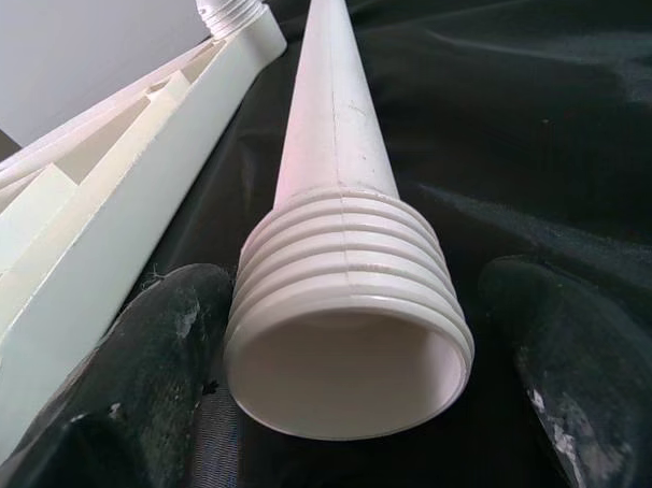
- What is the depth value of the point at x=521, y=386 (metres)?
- 0.087 metres.
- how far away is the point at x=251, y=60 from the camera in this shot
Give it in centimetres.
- 33.3 centimetres.
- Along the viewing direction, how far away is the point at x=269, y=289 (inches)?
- 3.1 inches.
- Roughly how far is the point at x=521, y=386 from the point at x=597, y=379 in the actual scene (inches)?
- 1.0 inches.
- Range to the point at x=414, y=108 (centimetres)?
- 18.1 centimetres.
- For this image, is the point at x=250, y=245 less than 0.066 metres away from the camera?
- No.
